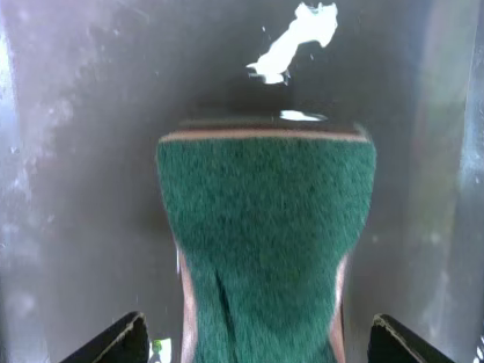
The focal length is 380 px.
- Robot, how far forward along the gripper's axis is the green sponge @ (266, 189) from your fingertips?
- Roughly 0.012 m.
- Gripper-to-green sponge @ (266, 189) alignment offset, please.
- 0.002 m to the right and 0.034 m up should do it.
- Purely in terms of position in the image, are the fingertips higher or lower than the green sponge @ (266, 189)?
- The fingertips are lower in the image.
